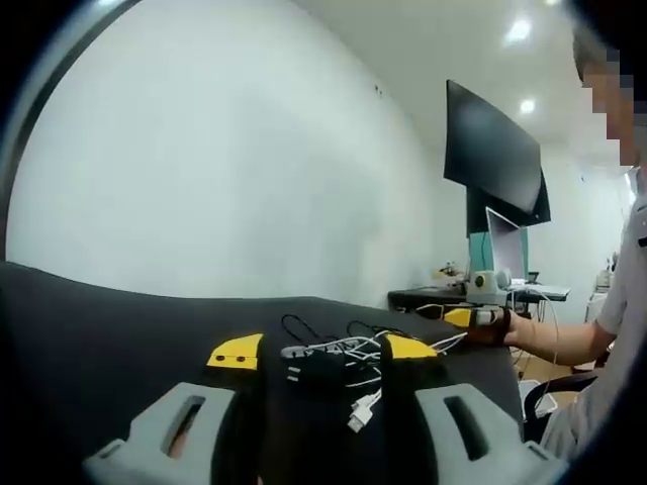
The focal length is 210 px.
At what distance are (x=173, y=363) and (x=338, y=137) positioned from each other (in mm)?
1060

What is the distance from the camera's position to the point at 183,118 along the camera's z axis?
1.439 ft

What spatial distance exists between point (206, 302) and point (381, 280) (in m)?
1.004

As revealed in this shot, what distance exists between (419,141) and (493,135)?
1756mm

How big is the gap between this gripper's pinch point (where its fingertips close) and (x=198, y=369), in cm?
16.7

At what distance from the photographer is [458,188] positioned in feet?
6.698

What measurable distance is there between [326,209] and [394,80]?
1531mm

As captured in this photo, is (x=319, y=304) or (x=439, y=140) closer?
(x=319, y=304)

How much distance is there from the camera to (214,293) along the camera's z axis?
0.547 meters

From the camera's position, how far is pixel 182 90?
16.16 inches

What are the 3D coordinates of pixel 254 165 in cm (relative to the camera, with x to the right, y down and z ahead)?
(-24.4, -25.3, 64.4)

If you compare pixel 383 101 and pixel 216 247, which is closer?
pixel 216 247

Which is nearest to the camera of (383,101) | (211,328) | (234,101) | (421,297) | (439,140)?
(211,328)

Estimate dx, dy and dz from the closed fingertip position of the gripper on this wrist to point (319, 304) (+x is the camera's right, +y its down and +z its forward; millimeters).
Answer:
(-25, 156, 564)

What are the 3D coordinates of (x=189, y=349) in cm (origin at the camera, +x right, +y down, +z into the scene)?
(-17.9, 13.8, 20.8)

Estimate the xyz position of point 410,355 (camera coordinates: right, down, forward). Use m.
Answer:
(0.038, 0.052, 0.084)

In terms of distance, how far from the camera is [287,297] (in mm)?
748

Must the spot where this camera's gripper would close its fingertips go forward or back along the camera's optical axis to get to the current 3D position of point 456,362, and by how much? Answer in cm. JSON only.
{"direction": "forward", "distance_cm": 11.4}

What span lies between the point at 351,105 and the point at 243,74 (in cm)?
70.3

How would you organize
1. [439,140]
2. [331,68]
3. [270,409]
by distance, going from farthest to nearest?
1. [439,140]
2. [331,68]
3. [270,409]

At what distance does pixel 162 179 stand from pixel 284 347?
1.671 feet

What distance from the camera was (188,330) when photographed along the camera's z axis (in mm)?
265

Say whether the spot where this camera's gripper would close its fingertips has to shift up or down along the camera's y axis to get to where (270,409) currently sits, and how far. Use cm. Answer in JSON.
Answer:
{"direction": "down", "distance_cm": 9.2}

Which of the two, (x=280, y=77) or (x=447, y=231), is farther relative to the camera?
(x=447, y=231)

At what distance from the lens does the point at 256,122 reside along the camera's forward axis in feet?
2.077

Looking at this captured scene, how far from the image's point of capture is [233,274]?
595mm

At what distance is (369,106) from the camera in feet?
4.056
